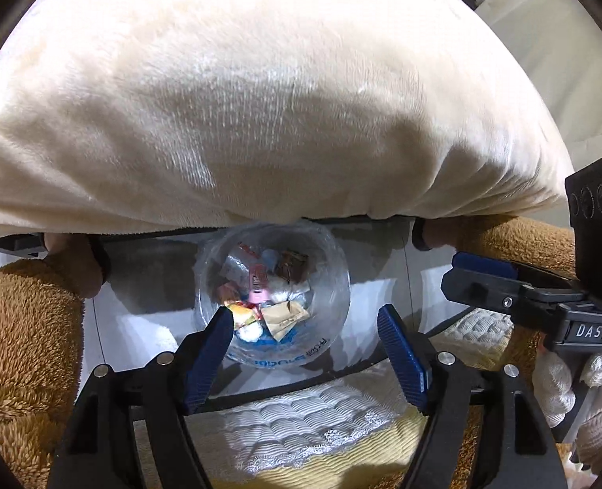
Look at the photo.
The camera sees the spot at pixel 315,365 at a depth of 52 centimetres.
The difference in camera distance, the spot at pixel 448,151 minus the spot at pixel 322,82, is 4 centimetres.
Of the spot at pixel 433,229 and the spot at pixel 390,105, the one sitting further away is the spot at pixel 433,229.
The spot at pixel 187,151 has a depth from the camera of 8 centimetres.
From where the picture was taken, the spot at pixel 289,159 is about 10 centimetres away.
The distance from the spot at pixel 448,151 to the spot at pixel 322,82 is 8 centimetres.
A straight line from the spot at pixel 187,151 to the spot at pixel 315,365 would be 54 centimetres long.
